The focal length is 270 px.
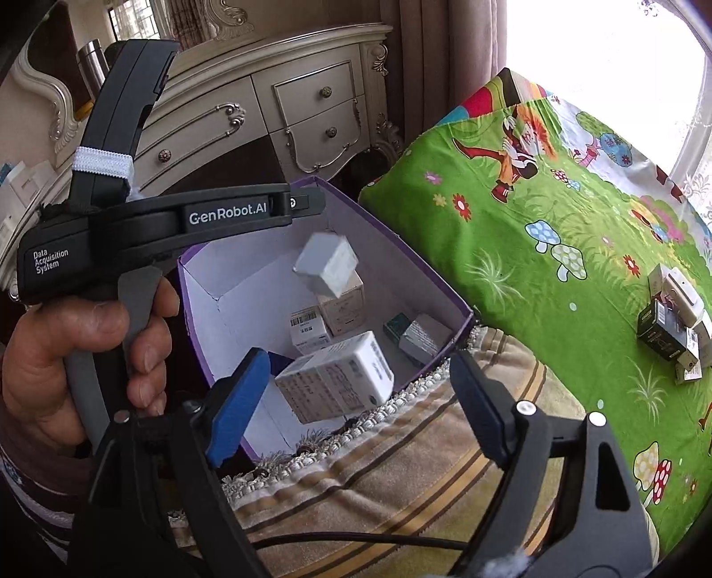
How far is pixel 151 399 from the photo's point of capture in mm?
97

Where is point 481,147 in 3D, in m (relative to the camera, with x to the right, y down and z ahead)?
(0.183, -0.195, 0.354)

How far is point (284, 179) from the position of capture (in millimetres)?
623

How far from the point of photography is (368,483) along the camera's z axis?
114mm

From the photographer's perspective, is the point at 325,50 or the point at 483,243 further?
the point at 325,50

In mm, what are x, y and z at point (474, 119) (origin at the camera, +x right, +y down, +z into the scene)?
(170, -235, 336)

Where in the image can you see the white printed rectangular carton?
(338, 383)

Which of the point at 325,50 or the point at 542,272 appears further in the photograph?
the point at 325,50

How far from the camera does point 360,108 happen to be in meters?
0.618

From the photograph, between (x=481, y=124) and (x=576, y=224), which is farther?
(x=481, y=124)

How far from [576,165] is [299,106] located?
59.2 centimetres

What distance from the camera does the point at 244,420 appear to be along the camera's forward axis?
0.082m

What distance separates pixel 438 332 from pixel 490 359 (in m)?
0.092

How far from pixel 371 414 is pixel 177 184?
576 mm

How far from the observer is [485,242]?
0.941ft

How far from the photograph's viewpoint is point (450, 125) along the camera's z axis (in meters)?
0.330

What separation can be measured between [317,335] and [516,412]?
24.3 cm

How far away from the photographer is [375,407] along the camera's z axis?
166mm
